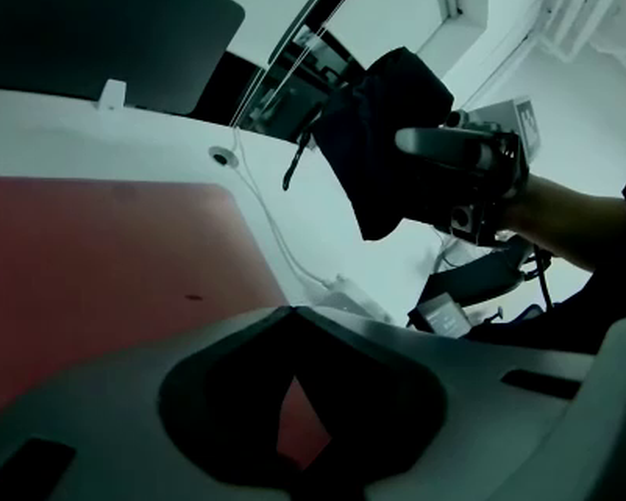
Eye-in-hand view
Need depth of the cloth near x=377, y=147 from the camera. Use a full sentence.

The estimated depth of the cloth near x=377, y=147 from the camera is 168mm.

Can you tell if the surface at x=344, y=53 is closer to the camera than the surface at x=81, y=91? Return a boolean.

False

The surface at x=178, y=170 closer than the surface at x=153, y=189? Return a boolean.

False

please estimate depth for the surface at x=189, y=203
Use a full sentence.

The surface at x=189, y=203 appears at a camera distance of 304mm.

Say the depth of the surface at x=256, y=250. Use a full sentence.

The distance from the camera to the surface at x=256, y=250 is 349mm.

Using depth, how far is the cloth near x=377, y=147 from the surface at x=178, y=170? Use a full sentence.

The cloth near x=377, y=147 and the surface at x=178, y=170 sit about 305mm from each other.

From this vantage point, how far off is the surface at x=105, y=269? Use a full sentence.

The distance from the camera to the surface at x=105, y=269 is 189mm.

